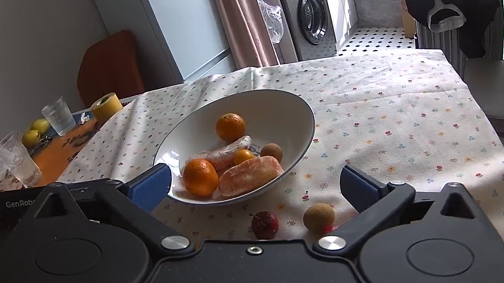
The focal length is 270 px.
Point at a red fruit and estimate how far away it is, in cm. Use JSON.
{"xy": [265, 224], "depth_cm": 21.6}
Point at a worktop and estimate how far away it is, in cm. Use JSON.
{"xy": [407, 116], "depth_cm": 28.8}
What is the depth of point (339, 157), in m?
0.278
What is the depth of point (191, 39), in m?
1.132
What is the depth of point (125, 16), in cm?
109.5
